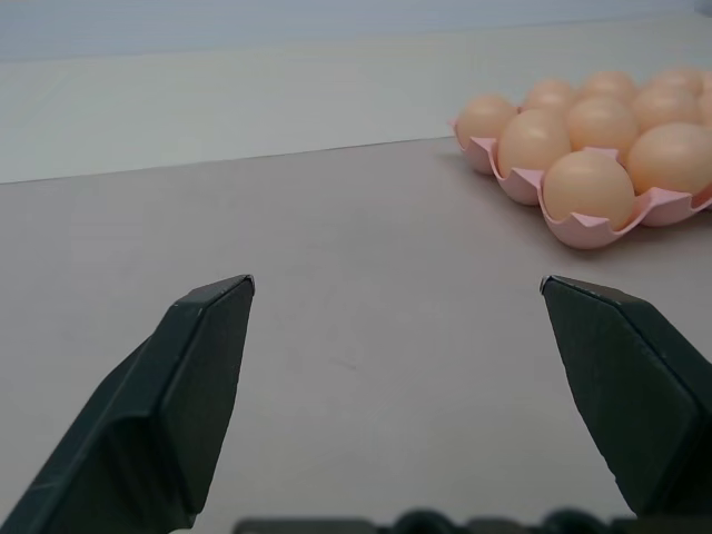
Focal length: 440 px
How far away from the viewer does the surface at (313,441) sit in cm?
14.3
what is distance between the surface at (556,306) and the surface at (452,166)
Answer in cm.
22.0
Say the depth of the surface at (140,179). Answer in cm.
29.2
Length of the straight line joining the surface at (614,121) and the surface at (214,406) in cm?
26.1
What's the distance from my viewpoint to the surface at (214,406) in cm?
7.5
